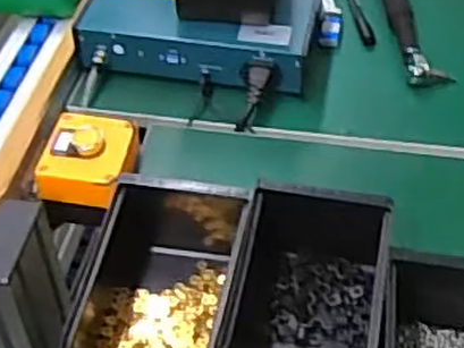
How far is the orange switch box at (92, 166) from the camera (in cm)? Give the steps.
Endpoints: (35, 164), (137, 164)
Actual span ≈ 8.8 cm
Span in the image = 137 - 35 = 102 px
Focal length ≈ 800 px
Distance from the camera = focal length × actual span / span in the image = 800 × 8.8 / 102 = 69.0 cm
